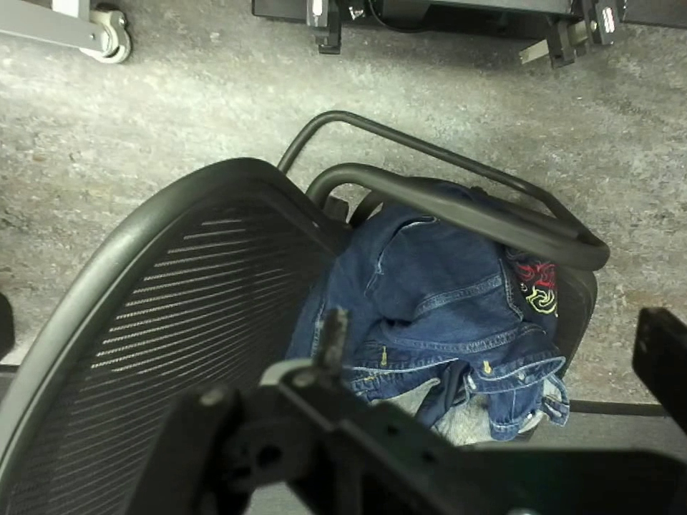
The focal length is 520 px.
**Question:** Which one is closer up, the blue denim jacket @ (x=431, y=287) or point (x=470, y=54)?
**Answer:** Pretty sure it's the blue denim jacket @ (x=431, y=287).

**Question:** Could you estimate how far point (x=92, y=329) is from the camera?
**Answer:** 33.8 cm.

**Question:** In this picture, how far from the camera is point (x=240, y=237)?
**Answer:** Roughly 42.5 cm.

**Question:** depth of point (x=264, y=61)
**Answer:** Roughly 120.9 cm from the viewpoint.

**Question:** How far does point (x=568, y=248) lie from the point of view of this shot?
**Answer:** 59.0 cm, roughly.

